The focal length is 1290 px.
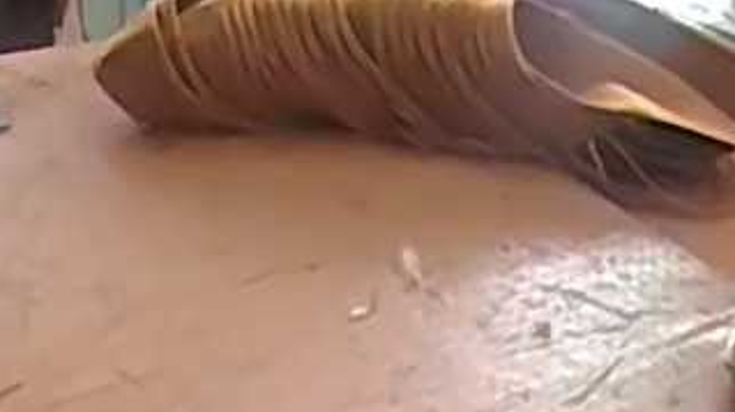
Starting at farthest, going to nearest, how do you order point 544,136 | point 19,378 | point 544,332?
point 544,136 > point 544,332 > point 19,378

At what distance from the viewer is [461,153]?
1.041 m

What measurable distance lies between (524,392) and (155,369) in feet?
0.691

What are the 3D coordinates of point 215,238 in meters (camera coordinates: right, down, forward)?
(-0.103, 0.022, 0.872)

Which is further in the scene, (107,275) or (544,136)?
(544,136)

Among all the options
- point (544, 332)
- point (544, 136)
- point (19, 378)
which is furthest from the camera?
point (544, 136)

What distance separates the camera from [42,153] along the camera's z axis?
0.993m

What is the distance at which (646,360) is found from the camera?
0.795 m

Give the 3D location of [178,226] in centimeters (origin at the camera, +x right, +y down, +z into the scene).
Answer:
(-13.0, 1.4, 88.5)

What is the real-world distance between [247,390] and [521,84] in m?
0.408

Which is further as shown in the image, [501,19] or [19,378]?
[501,19]

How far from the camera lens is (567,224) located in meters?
0.930

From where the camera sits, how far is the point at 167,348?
0.755 metres

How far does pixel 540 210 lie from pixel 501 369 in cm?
20.2

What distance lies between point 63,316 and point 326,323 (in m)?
0.159

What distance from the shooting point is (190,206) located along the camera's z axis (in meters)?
0.919

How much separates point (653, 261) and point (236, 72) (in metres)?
0.353

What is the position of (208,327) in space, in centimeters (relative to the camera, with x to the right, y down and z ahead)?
(-9.5, 7.2, 77.2)

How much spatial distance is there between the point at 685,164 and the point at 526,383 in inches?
14.63

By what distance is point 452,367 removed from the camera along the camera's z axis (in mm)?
765

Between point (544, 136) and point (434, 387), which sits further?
point (544, 136)

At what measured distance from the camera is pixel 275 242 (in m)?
0.871

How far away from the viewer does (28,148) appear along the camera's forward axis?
99.8 cm
